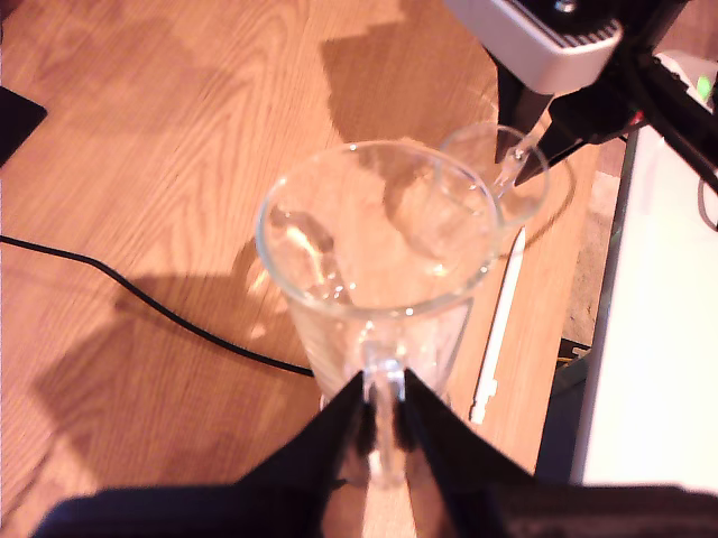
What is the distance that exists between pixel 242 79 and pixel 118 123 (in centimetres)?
10.1

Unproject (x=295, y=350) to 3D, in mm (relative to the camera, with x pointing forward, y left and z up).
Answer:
(342, 51, -48)

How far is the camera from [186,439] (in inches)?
12.51

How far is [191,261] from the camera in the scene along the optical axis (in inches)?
14.01

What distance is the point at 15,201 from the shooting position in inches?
14.14

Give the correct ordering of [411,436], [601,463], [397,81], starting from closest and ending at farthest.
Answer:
[411,436], [601,463], [397,81]

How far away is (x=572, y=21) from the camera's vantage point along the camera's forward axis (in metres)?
0.189

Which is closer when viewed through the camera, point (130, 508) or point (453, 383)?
point (130, 508)

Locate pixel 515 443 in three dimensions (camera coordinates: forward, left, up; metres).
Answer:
(0.336, -0.095, -0.109)

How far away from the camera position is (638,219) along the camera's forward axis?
0.402m

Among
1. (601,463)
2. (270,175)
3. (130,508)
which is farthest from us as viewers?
(270,175)

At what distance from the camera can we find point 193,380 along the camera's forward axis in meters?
0.330

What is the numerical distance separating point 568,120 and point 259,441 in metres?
0.254

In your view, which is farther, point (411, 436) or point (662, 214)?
point (662, 214)

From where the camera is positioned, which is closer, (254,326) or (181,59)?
(254,326)

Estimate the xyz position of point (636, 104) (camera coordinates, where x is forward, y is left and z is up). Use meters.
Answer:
(0.225, -0.117, 0.077)

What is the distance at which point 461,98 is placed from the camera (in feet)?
1.383

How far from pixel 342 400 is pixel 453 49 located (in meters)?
0.403

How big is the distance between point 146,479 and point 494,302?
25.5 cm

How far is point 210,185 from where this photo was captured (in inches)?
14.82

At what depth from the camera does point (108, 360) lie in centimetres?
32.9

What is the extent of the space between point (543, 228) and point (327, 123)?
0.187 m

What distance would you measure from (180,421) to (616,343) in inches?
11.90
